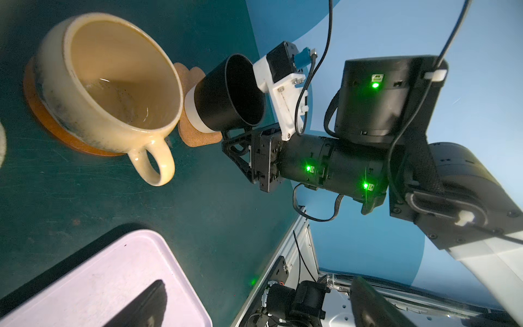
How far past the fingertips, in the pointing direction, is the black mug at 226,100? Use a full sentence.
The remaining forward travel before the fingers are even with the black mug at 226,100 is 195 mm.
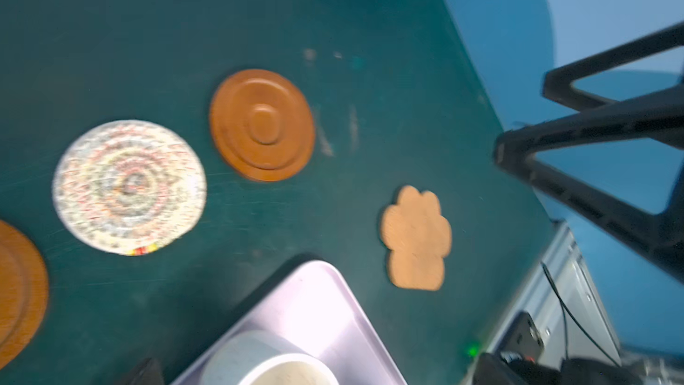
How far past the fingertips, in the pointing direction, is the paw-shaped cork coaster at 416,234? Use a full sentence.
The remaining forward travel before the fingers are even with the paw-shaped cork coaster at 416,234 is 268 mm.
